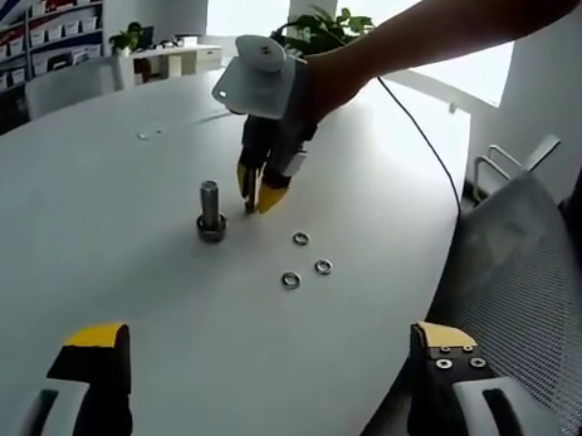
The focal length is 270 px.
**Question:** Distance of the point at column 422, row 21 relative to the large bolt seen at column 211, row 211?
**Answer:** Taking depth into account, the large bolt seen at column 211, row 211 and the point at column 422, row 21 are 311 millimetres apart.

**Question:** depth of the point at column 422, row 21
**Answer:** From where the picture was taken, the point at column 422, row 21 is about 196 millimetres away.

**Question:** How much depth separates the point at column 268, row 372 from the large bolt seen at column 211, row 211?
**Answer:** How much farther the large bolt seen at column 211, row 211 is than the point at column 268, row 372 from the camera: 87 millimetres.

**Question:** If you measured from the camera, would the point at column 74, row 273 or the point at column 431, row 348 be closer?
**Answer:** Between the point at column 74, row 273 and the point at column 431, row 348, the lens is nearest to the point at column 431, row 348.

**Question:** Camera-to-point at column 397, row 114 range?
**Answer:** As far as I can tell, the point at column 397, row 114 is 929 millimetres from the camera.

**Question:** Compare the depth of the point at column 181, row 392 and the point at column 259, row 205. Which is farther?
**Answer:** Given the point at column 181, row 392 and the point at column 259, row 205, the farther one from the lens is the point at column 259, row 205.

